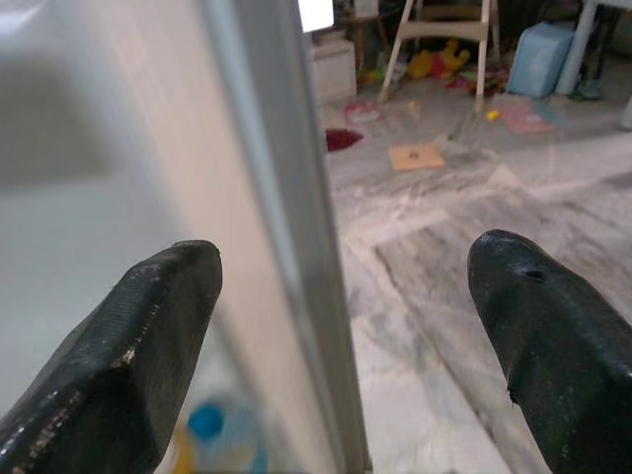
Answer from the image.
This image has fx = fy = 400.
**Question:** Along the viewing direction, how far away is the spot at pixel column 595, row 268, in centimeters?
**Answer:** Around 109.5 centimeters.

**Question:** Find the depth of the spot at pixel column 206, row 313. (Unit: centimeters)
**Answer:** Around 9.8 centimeters.

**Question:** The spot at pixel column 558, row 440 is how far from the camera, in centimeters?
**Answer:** Around 6.6 centimeters.

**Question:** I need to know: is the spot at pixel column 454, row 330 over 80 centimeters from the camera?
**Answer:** Yes.

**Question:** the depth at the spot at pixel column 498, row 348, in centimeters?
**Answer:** Around 8.8 centimeters.

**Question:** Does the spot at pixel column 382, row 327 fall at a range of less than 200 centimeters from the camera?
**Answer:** Yes.

